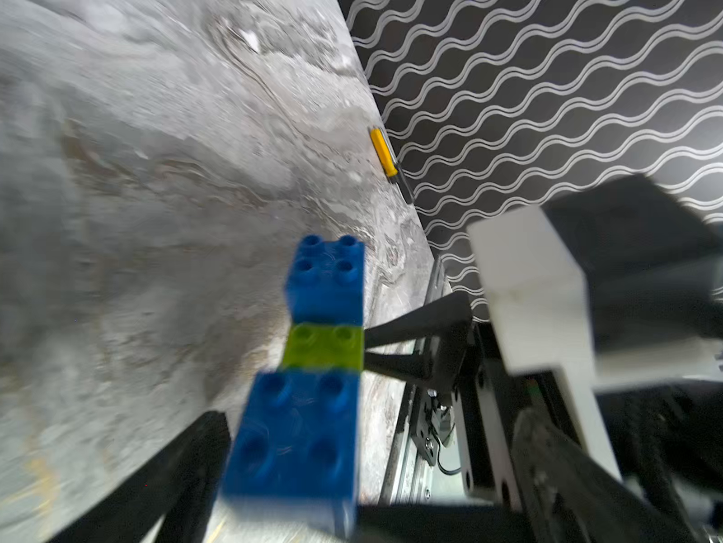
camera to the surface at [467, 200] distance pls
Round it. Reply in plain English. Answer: 62 centimetres, roughly.
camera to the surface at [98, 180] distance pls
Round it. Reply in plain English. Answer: 15 centimetres, roughly.
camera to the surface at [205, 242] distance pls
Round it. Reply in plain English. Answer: 20 centimetres, roughly.
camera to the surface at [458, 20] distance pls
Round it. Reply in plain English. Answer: 49 centimetres, roughly.
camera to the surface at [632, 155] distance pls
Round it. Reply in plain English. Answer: 48 centimetres, roughly.
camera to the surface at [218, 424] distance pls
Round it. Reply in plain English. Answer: 10 centimetres, roughly.
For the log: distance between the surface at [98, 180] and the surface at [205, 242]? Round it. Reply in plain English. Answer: approx 6 centimetres
